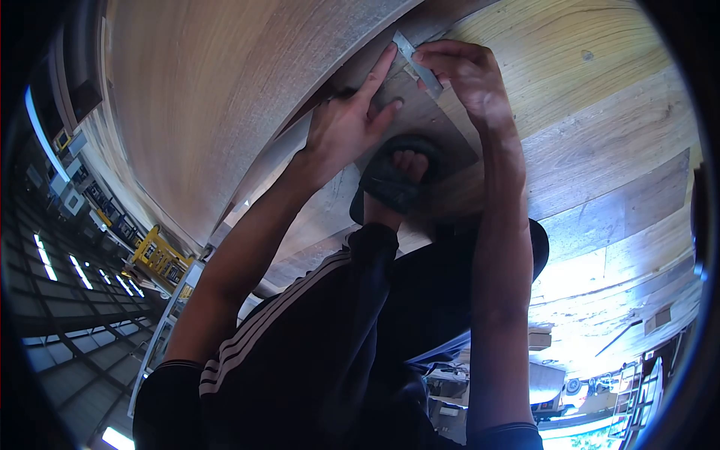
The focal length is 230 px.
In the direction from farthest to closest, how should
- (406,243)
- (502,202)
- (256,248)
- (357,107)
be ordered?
(406,243)
(256,248)
(357,107)
(502,202)

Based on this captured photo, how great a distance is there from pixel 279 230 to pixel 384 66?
10.46 inches

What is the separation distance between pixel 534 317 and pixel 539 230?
2.392 feet

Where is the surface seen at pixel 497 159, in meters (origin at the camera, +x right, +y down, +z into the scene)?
(0.161, -0.072, 0.224)

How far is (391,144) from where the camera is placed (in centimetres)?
38.1

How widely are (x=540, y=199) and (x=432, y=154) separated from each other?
247 millimetres

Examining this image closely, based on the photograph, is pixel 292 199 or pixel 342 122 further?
pixel 292 199

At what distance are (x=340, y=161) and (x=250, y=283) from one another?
0.724 feet

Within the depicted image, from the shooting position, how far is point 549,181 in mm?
314

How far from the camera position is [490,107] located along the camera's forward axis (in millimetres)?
193

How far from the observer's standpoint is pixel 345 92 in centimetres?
31.5

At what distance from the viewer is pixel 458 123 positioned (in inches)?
12.55

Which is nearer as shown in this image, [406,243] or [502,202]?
[502,202]

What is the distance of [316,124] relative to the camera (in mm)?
296

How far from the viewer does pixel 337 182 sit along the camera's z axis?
531 millimetres

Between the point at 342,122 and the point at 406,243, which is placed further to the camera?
the point at 406,243

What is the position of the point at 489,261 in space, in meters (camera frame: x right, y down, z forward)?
(0.172, 0.052, 0.263)

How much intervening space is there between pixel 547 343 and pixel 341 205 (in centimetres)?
128.0

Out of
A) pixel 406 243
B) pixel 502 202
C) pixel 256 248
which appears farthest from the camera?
pixel 406 243

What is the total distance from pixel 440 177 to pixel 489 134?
0.186 metres

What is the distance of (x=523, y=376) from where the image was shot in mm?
175

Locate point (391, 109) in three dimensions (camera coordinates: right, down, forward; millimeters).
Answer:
(49, -163, 304)

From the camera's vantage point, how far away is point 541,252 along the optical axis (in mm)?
334
